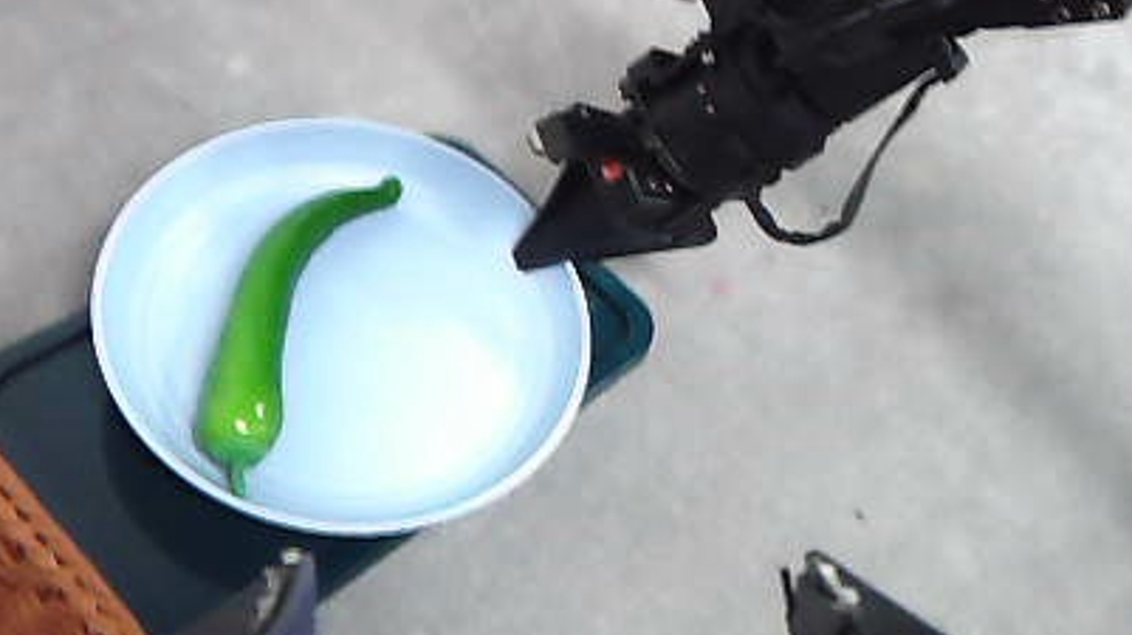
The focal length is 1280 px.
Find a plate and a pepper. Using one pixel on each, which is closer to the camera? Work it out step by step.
Plate: pixel (433, 354), depth ≈ 56.9 cm
Pepper: pixel (244, 388), depth ≈ 51.0 cm
Comparison: 51.0 < 56.9
Closer: pepper
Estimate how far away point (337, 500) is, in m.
0.516
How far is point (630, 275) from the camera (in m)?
0.627
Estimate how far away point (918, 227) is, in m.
0.689
